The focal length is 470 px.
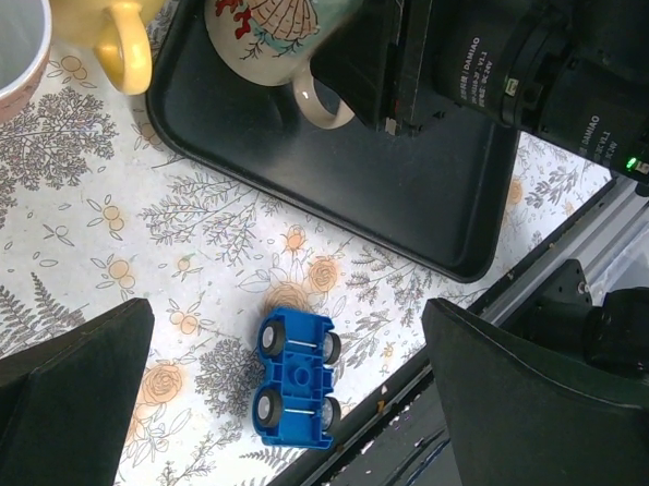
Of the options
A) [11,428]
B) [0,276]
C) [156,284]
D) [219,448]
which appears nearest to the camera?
[11,428]

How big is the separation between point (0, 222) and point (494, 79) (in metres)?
0.275

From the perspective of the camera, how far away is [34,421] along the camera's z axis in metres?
0.078

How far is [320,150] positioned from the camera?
1.251 feet

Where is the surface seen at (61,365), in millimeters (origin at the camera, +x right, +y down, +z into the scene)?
(-51, 24, 88)

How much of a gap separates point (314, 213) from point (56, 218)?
17.5cm

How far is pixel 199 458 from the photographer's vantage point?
323 mm

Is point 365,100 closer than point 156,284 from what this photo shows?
Yes

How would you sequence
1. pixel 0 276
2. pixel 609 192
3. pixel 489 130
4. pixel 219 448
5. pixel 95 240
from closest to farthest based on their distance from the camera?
pixel 0 276, pixel 95 240, pixel 219 448, pixel 489 130, pixel 609 192

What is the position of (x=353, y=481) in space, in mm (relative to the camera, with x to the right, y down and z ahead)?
(24, 201, 395)

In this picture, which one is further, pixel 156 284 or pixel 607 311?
pixel 607 311

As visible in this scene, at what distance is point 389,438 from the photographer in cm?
41.7

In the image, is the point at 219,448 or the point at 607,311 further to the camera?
the point at 607,311

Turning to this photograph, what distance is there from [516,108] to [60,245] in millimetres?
263

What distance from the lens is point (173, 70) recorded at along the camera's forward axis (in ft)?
1.036

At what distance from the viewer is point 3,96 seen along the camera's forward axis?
0.179m

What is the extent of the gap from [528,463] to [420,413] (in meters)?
0.374

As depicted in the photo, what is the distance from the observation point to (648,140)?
0.595 feet

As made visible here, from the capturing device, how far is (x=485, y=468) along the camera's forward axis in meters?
0.105

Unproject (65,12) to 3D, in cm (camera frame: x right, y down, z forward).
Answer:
(-12.7, -11.3, 22.1)

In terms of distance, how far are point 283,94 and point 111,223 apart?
16.3cm

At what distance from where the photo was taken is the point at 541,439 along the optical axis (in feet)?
0.268

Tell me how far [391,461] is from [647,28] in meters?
0.377
